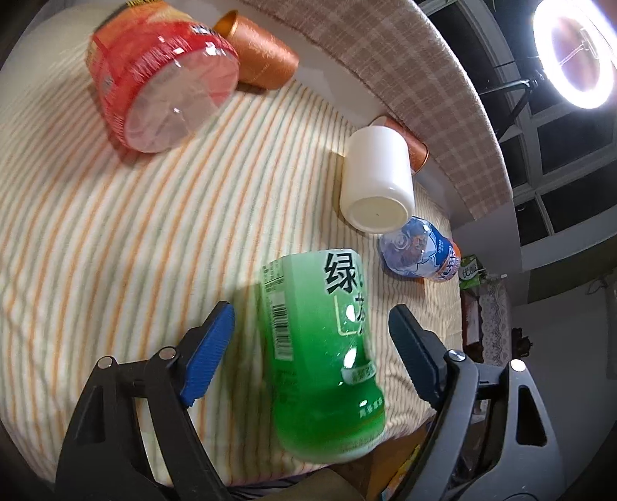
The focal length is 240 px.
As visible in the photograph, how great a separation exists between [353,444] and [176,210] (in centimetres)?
16.6

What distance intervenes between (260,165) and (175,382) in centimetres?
16.6

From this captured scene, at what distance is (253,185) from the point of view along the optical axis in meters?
0.174

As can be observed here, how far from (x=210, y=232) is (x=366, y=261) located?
15.7 cm

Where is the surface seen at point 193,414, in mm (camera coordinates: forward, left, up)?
(97, 65, -96)

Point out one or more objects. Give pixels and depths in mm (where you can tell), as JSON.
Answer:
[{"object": "white cup", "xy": [376, 185], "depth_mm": 187}, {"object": "plastic bottle", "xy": [420, 253], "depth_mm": 215}, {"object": "red cup", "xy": [162, 81], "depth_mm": 73}, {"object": "ring light", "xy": [575, 54]}, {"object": "green tea cup", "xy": [324, 347], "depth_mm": 106}]

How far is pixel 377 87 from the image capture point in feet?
0.846

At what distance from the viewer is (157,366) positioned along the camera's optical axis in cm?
6.1

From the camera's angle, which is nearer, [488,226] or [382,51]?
[382,51]

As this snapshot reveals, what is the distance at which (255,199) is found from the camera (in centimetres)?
17.2

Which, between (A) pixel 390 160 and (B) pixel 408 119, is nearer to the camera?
(A) pixel 390 160

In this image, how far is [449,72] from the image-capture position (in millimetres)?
211

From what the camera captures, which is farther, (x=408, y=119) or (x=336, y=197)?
(x=408, y=119)

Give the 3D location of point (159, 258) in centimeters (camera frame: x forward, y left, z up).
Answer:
(11.6, 8.4, -0.8)

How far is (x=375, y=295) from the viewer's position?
0.233m

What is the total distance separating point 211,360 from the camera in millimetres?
82

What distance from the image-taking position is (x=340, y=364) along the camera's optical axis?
0.340 feet

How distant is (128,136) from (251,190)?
0.099m
